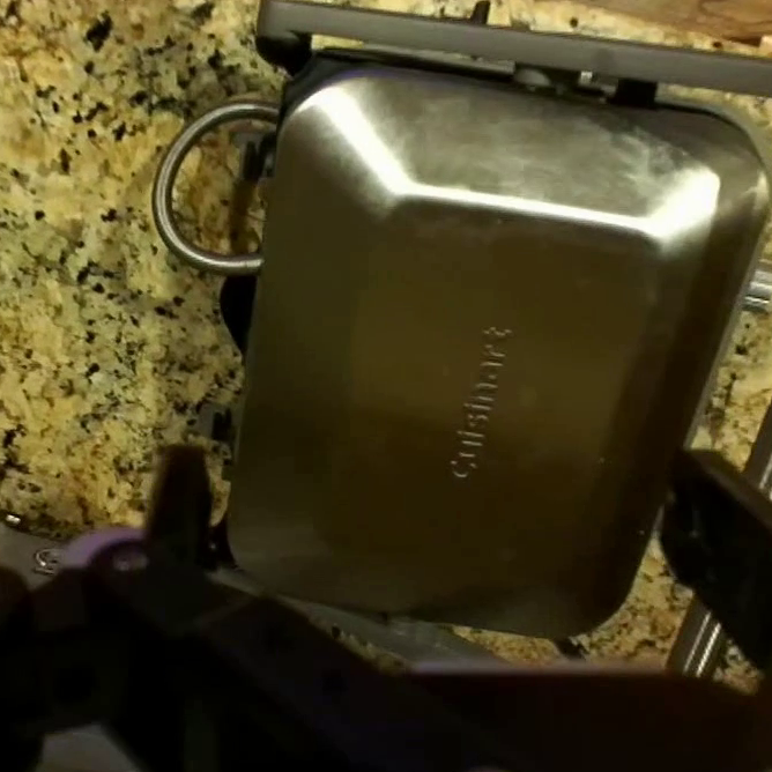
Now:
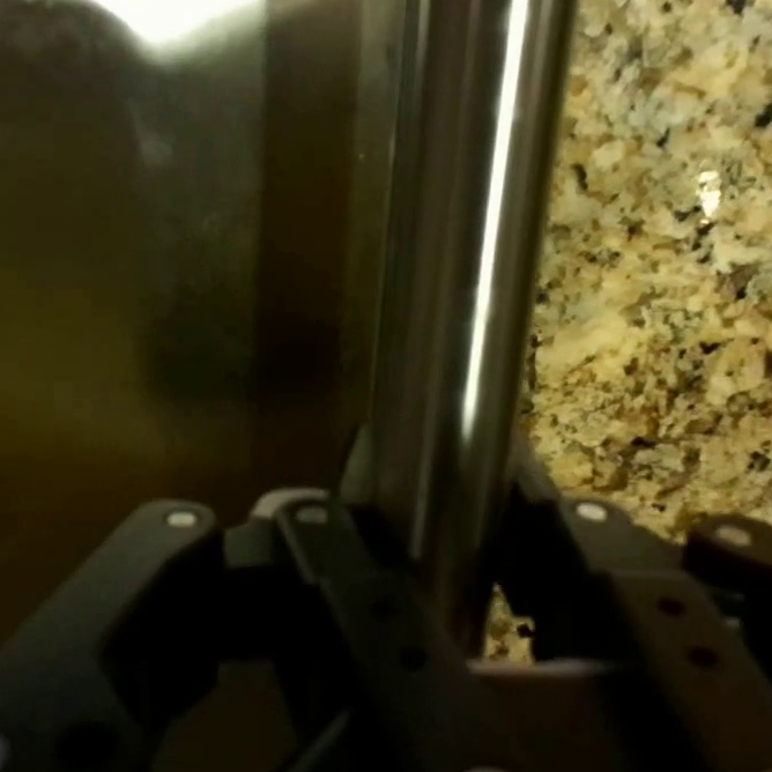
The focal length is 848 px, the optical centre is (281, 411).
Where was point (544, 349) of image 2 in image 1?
[739, 381]
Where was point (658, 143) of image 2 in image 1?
out of view
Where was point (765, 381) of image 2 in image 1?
out of view
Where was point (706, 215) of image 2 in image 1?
out of view
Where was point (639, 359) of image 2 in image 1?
out of view
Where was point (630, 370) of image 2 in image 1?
out of view
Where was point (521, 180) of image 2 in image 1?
out of view
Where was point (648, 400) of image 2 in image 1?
out of view
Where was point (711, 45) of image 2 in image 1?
out of view
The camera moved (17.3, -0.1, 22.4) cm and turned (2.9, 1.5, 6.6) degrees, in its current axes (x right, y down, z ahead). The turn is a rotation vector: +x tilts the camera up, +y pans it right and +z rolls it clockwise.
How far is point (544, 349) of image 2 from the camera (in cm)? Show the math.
Match in image 1: (739, 381)
Lens distortion: small
Without the rotation = (739, 381) rotated by (-2.9, -1.5, -6.6) degrees = (706, 374)
Disparity in x = 706 - 544 = 162 px
Pixels from centre = 706 - 281 = 425 px
Depth = (focal length · move right - pixels from centre · move ahead) / disparity = (848 · 17.3 - 425 · 22.4) / 162 = (14670.4 - 9520) / 162 = 5150.4 / 162 = 31.8 cm
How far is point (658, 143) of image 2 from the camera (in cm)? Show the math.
Match in image 1: out of view, so can't triangulate
Depth ≈ 29.7 cm
